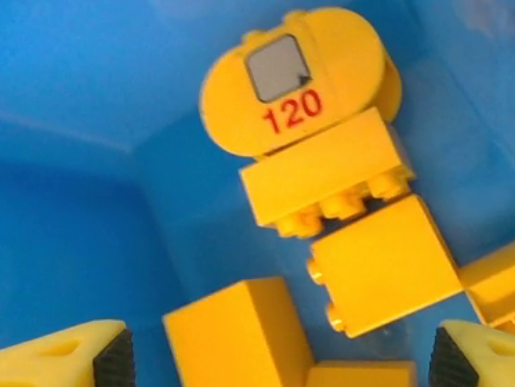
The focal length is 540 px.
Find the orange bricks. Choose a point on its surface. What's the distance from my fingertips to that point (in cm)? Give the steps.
Where the fingertips would meet: at (282, 345), depth ≈ 9.3 cm
Orange bricks: at (242, 358), depth ≈ 16.0 cm
Forward = object depth − fingertip depth = 16.0 − 9.3 = 6.7 cm
Right of the fingertips ≈ -1.2 cm
Down from the fingertips ≈ 2.9 cm
Total distance = √(forward² + right² + down²) = √(6.7² + (-1.2)² + 2.9²) = 7.4 cm
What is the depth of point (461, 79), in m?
0.170
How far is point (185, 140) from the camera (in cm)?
22.0
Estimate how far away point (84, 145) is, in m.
0.203
